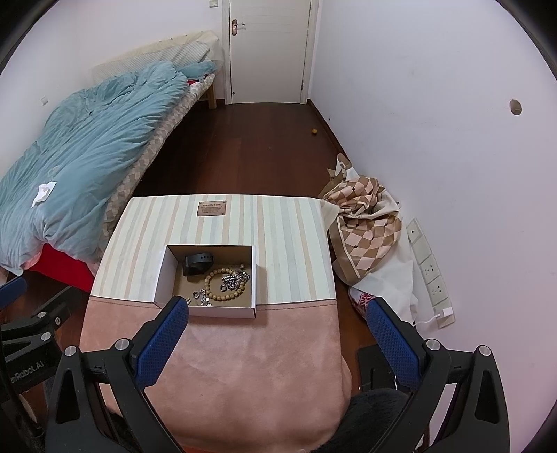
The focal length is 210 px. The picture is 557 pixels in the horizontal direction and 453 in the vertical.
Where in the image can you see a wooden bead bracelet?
(212, 284)

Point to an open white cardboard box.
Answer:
(163, 272)

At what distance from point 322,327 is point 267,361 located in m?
0.12

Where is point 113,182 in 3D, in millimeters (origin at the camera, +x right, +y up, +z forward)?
(-514, 173, 517)

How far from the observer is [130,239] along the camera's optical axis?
1.521 ft

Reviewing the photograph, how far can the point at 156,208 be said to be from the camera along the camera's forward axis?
52.8 centimetres

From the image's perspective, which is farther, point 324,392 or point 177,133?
point 177,133

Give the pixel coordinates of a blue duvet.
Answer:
(77,146)

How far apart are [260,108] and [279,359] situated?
2.31 m

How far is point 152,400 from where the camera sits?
26.0 centimetres

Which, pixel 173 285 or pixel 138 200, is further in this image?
pixel 138 200

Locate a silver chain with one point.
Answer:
(237, 279)

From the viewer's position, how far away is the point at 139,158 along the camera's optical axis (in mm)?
671

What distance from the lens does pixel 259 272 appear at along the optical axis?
1.439ft

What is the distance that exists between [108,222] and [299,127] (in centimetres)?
171.5

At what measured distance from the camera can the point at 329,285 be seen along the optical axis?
1.409 ft

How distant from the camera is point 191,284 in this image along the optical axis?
0.41 meters

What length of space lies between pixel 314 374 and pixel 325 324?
99 millimetres

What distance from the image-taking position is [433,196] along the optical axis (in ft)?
2.03

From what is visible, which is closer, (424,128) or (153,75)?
(424,128)

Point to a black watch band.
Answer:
[198, 262]

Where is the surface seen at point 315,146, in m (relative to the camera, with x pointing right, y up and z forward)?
(0.302, 0.710, 1.572)
